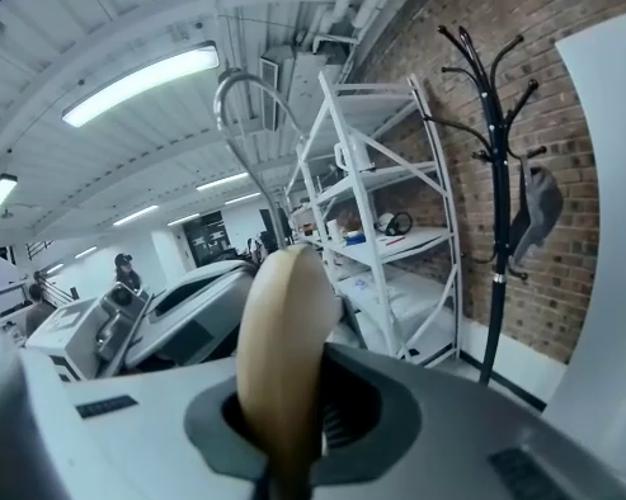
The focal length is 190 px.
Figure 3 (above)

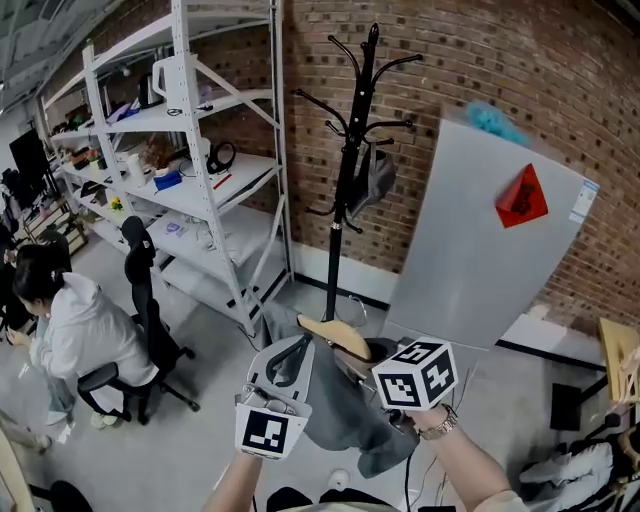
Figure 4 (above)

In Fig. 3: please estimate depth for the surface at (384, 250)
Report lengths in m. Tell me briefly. Close to 1.01m.
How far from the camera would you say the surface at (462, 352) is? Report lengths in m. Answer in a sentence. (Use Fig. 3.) The surface at (462, 352) sits about 1.17m away.
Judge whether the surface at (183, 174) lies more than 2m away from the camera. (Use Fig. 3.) yes
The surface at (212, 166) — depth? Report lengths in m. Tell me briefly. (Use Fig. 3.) Looks like 3.59m.
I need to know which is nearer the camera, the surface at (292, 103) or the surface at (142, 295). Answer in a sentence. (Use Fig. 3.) The surface at (142, 295) is closest.
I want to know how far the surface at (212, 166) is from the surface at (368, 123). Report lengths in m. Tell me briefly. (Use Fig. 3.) Close to 3.56m.
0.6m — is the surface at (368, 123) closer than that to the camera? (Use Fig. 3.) no
